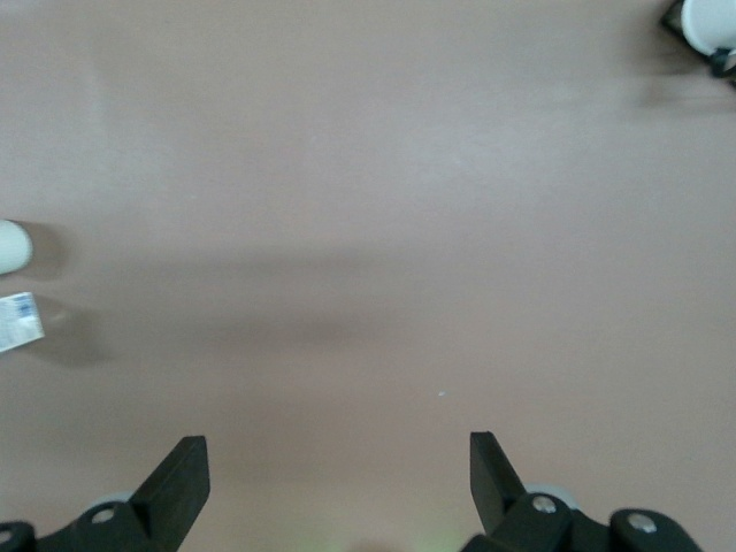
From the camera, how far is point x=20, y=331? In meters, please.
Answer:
0.624 metres
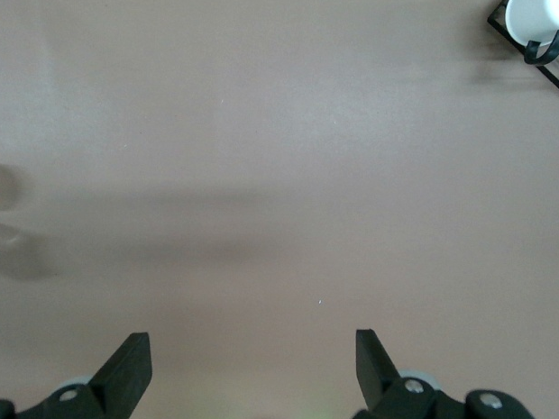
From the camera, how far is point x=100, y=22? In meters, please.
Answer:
0.566 metres
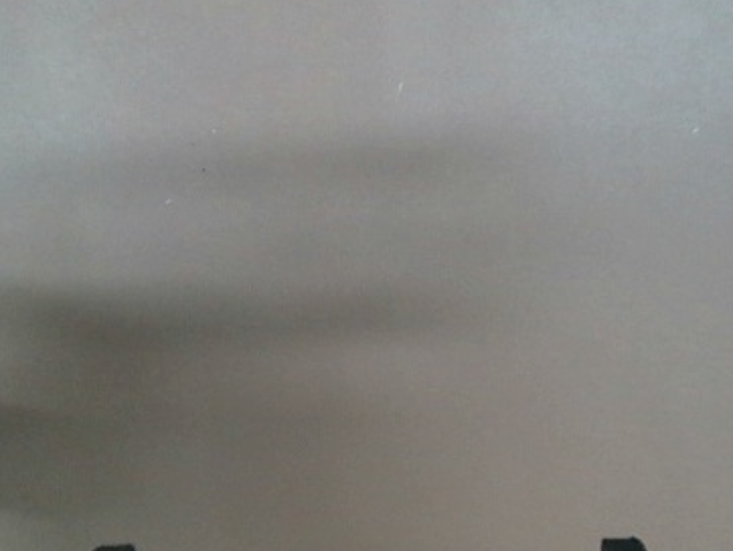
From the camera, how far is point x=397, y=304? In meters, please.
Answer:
0.556 metres
